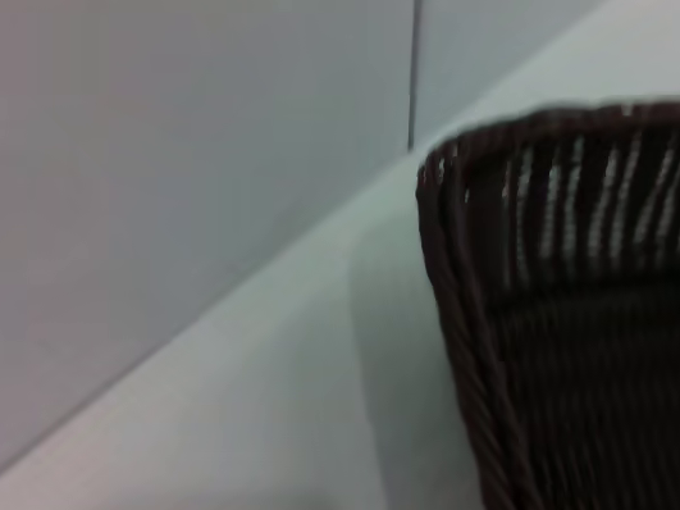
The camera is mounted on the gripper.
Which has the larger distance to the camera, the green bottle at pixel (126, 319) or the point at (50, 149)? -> I don't see a green bottle.
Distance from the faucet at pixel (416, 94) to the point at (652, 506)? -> I can't answer that: there isn't a faucet in the photo.
